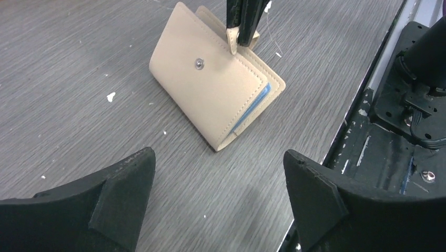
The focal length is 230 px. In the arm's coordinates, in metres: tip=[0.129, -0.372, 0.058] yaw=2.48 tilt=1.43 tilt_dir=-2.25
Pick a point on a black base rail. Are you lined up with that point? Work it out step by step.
Black base rail: pixel (391, 132)
Spot straight below the gripper: (212, 176)
Offset right in the picture: about 0.179 m
Offset up in the picture: about 0.050 m
Picture right, in the arm's axes = (cos(yaw), sin(yaw)) = (cos(2.48), sin(2.48)) = (-0.789, 0.614)
Picture up, in the arm's axes = (-sin(yaw), cos(yaw)) = (-0.614, -0.789)
Move = offset right * picture right + offset up * picture up = 0.179 * (-0.789, 0.614) + 0.050 * (-0.614, -0.789) = (-0.172, 0.070) m
Target = tip + move = (0.129, -0.372) + (-0.172, 0.070) = (-0.043, -0.302) m
Distance to move = sqrt((-0.172)^2 + 0.070^2) = 0.186 m
Lined up (within 0.02 m)? 0.186 >= 0.02, so no
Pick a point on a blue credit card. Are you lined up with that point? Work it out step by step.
Blue credit card: pixel (252, 107)
Spot straight below the gripper: (212, 176)
Offset right in the picture: about 0.025 m
Offset up in the picture: about 0.037 m
Picture right, in the arm's axes = (cos(yaw), sin(yaw)) = (cos(2.48), sin(2.48)) = (-0.789, 0.614)
Picture up, in the arm's axes = (-sin(yaw), cos(yaw)) = (-0.614, -0.789)
Move = offset right * picture right + offset up * picture up = 0.025 * (-0.789, 0.614) + 0.037 * (-0.614, -0.789) = (-0.042, -0.014) m
Target = tip + move = (0.129, -0.372) + (-0.042, -0.014) = (0.087, -0.386) m
Distance to move = sqrt((-0.042)^2 + (-0.014)^2) = 0.044 m
Lined up (within 0.02 m)? 0.044 >= 0.02, so no
